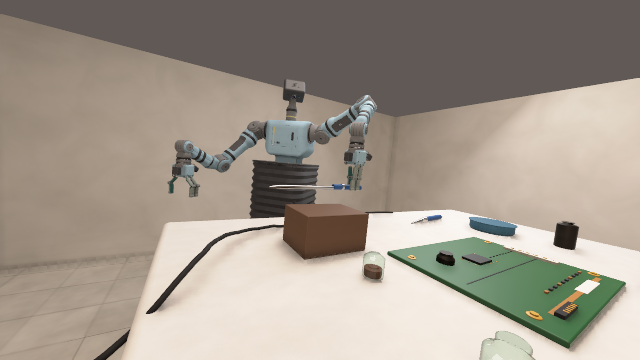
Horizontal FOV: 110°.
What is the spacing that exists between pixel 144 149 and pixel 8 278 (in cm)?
121.2

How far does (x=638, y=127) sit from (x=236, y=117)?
3.221 meters

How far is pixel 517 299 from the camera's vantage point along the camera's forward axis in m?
0.446

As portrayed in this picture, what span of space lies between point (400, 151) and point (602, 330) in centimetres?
315.8

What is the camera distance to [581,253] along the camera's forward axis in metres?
0.835

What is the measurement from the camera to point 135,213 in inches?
79.58

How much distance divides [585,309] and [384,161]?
3.138 metres

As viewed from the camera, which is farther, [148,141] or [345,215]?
[148,141]

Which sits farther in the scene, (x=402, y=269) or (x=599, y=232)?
(x=599, y=232)

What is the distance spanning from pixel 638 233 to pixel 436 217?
1690 mm

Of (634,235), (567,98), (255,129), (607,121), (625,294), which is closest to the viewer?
(625,294)

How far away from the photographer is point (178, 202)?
7.145 ft

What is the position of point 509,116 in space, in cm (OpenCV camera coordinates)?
(188.3, -63.1, 225.5)

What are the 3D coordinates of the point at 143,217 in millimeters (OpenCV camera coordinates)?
(-1597, 339, 2054)

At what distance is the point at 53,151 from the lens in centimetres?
172.9

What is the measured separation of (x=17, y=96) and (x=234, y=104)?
4.827 feet

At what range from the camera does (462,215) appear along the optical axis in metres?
1.408

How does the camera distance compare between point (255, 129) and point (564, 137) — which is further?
point (564, 137)

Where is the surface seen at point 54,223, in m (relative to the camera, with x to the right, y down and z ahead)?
(-2.076, 0.340, 1.774)

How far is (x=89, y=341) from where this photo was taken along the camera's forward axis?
1.137 meters

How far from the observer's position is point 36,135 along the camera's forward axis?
1.677m

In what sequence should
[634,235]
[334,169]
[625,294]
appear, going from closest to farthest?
[625,294] < [634,235] < [334,169]

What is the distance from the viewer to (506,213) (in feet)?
7.362
